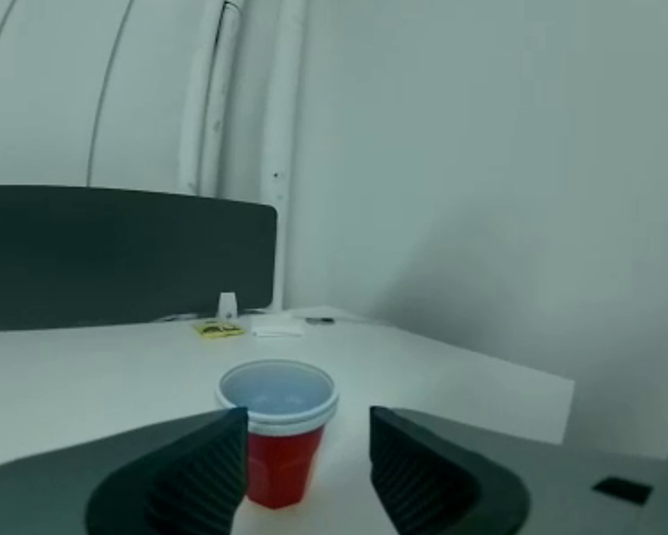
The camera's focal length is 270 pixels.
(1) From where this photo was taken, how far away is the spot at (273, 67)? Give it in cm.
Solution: It's 62.7 centimeters away.
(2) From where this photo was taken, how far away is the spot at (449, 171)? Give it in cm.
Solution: It's 58.3 centimeters away.
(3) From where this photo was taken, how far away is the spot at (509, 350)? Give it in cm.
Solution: It's 48.7 centimeters away.
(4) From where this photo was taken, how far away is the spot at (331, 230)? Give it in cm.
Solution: It's 85.3 centimeters away.
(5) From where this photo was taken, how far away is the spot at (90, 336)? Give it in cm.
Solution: It's 34.5 centimeters away.
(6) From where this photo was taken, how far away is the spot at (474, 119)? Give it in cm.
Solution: It's 53.2 centimeters away.
